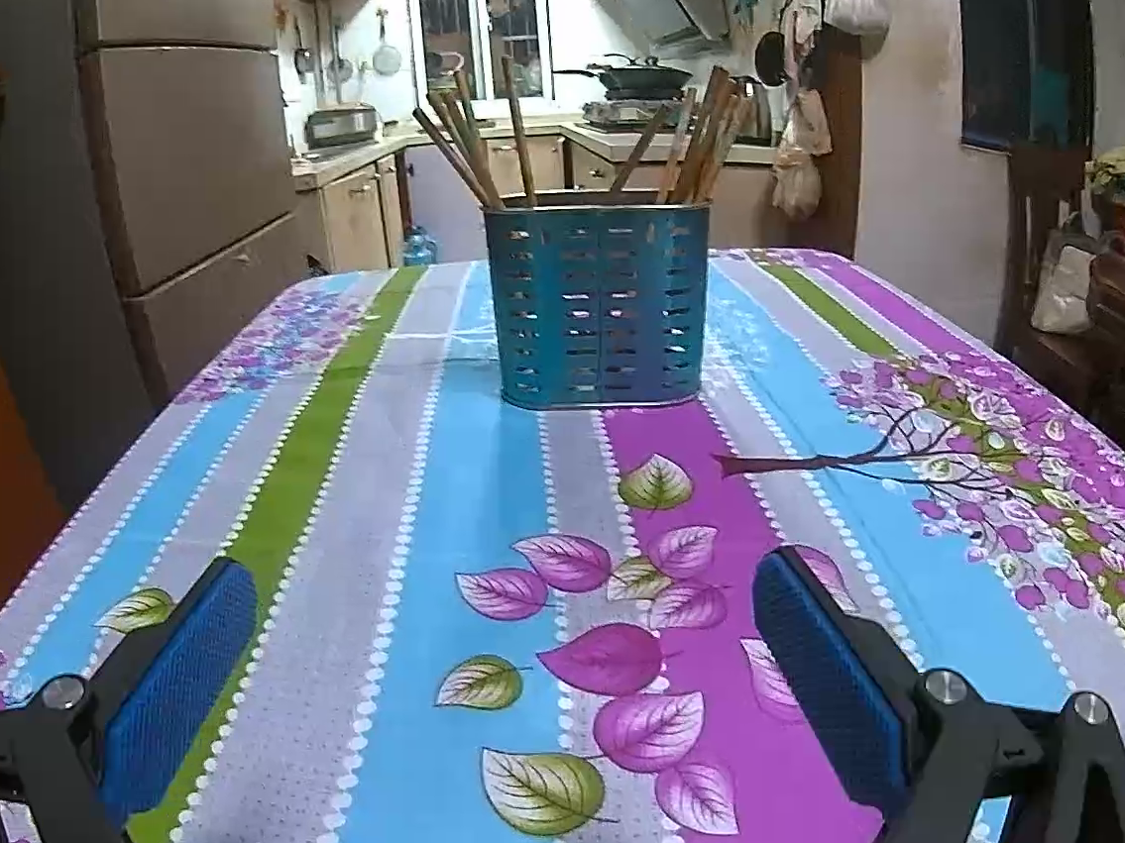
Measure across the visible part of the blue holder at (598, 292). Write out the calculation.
Real size ≈ 14.2 cm
Edge pixels: (493, 301), (704, 294)
Size in the image = √((704 − 493)² + (301 − 294)²) = 211 px
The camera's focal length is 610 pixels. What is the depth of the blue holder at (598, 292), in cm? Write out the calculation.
Distance from the camera = focal length × real size / size in the image = 610 × 14.2 / 211 = 41.1 cm
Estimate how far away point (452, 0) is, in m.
2.92
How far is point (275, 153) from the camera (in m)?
1.06
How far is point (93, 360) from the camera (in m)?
0.74
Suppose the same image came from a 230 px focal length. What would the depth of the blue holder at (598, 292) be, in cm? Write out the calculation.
Distance from the camera = focal length × real size / size in the image = 230 × 14.2 / 211 = 15.5 cm
